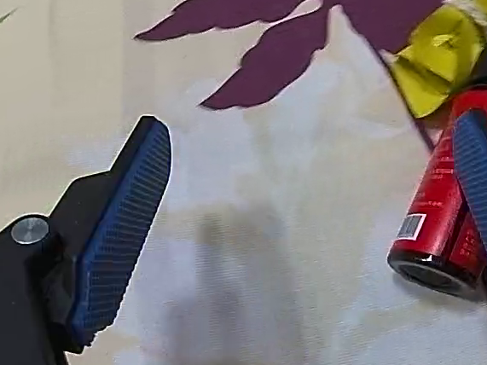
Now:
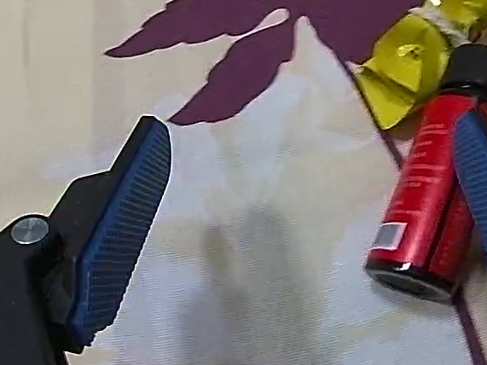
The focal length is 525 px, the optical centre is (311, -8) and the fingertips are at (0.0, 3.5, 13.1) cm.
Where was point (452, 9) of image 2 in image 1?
[486, 2]
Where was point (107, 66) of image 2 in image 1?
[138, 50]
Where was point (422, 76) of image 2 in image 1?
[457, 66]
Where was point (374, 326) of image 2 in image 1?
[402, 314]
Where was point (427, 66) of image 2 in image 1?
[462, 56]
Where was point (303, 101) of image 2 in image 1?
[337, 89]
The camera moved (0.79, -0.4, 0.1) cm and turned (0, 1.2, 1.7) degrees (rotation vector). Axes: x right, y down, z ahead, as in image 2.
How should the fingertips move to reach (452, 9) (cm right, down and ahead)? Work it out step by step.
In image 1: (486, 2)
Lens distortion: too large to triangulate
Depth by eye ≈ 16.4 cm
Right of the camera = (x - centre x) · depth / focal length = (452 - 311) · 16.4 / 525 = 4.4 cm
Down from the camera = (y - centre y) · depth / focal length = (9 - (-8)) · 16.4 / 525 = 0.5 cm
From the fingertips = (right, down, depth) - fingertips = (4.4, 0.5, 16.4) - (0.0, 3.5, 13.1) = (4.4, -3.0, 3.3) cm
Would the fingertips close on that exact spot? no
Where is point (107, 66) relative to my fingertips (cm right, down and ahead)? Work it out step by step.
In image 1: (138, 50)
Lens distortion: too large to triangulate
Depth by eye ≈ 18.2 cm
Right of the camera ≈ -7.5 cm
Down from the camera ≈ 2.7 cm
From the fingertips = (right, down, depth) - fingertips = (-7.5, 2.7, 18.2) - (0.0, 3.5, 13.1) = (-7.5, -0.8, 5.1) cm
Would the fingertips close on that exact spot? no
